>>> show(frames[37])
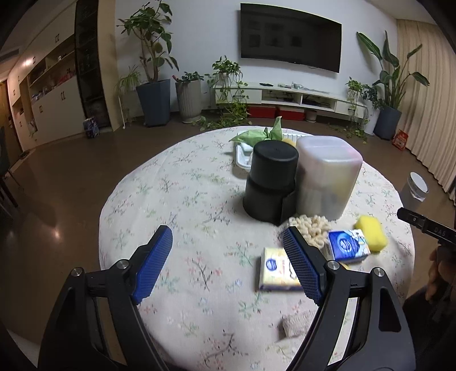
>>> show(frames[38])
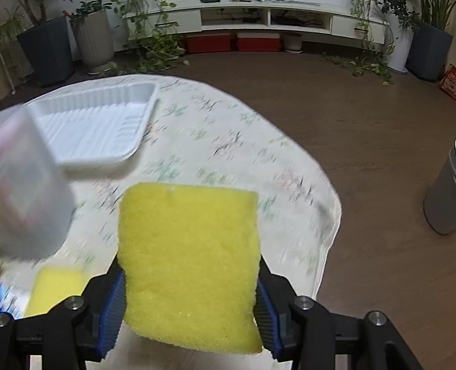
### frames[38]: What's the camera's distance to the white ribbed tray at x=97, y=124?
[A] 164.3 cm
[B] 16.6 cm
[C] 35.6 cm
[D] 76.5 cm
[C] 35.6 cm

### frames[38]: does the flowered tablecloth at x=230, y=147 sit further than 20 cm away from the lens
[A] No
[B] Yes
[B] Yes

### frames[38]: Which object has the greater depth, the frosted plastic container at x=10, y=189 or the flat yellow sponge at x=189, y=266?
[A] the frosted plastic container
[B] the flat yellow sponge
[A] the frosted plastic container

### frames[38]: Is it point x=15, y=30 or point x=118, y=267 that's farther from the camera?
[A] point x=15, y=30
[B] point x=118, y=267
[A] point x=15, y=30

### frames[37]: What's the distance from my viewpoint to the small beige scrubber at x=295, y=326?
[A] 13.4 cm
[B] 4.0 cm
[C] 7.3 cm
[A] 13.4 cm

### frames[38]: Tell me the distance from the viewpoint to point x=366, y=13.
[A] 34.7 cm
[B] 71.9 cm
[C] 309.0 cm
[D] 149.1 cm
[D] 149.1 cm

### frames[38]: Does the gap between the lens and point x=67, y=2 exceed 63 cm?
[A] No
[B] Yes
[B] Yes

